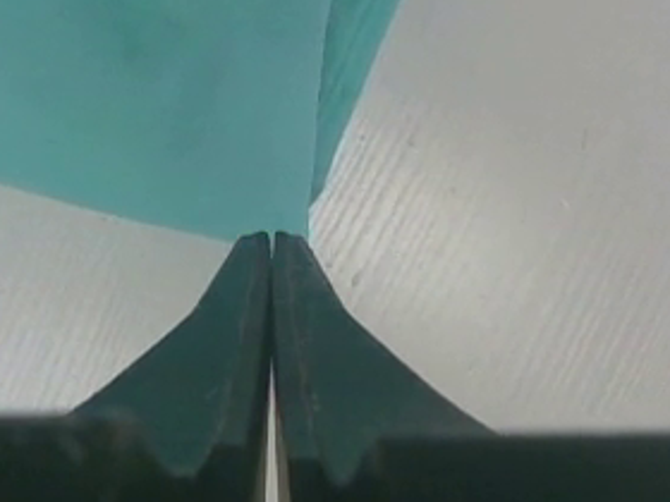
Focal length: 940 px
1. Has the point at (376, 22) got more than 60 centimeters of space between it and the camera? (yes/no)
no
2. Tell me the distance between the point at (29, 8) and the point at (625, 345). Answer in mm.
approx. 251 millimeters
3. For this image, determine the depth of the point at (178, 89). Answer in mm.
approx. 292 millimeters
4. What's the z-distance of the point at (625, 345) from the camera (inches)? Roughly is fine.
approx. 15 inches
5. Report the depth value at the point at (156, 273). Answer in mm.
approx. 343 millimeters
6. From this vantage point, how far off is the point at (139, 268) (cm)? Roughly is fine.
approx. 34 centimeters
